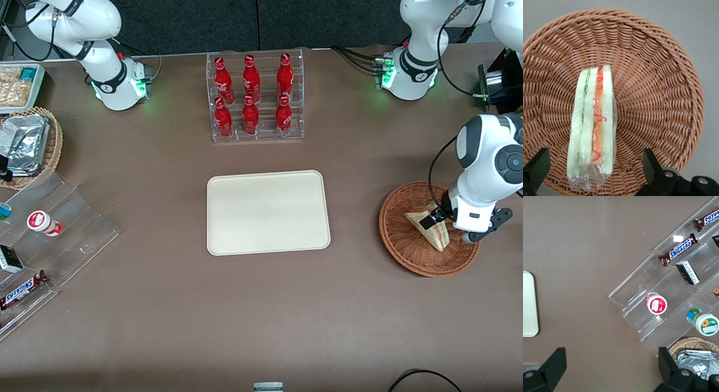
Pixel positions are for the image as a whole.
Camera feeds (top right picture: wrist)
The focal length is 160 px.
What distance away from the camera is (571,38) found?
0.752ft

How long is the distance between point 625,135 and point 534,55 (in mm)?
192

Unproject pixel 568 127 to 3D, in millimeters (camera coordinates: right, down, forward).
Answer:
(-93, 52, 271)

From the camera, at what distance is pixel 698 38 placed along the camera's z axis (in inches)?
10.36

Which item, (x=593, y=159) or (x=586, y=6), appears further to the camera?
(x=586, y=6)

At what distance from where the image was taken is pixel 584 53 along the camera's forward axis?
9.93 inches

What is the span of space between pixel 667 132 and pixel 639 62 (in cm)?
12.3

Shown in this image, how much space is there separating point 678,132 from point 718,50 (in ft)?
0.49

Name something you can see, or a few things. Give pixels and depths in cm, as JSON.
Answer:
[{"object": "sandwich", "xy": [592, 130], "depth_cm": 17.8}, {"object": "basket", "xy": [657, 90], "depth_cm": 26.1}]

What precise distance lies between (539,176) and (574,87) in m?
0.16

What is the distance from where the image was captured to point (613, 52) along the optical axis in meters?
0.25

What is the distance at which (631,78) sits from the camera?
0.26 m

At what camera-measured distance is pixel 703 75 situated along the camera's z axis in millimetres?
273

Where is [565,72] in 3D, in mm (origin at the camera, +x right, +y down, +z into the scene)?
(-92, -43, 255)

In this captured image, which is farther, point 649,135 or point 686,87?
point 649,135

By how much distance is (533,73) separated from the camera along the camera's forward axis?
23.8 centimetres

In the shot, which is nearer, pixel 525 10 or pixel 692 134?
pixel 692 134

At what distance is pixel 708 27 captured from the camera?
261 mm
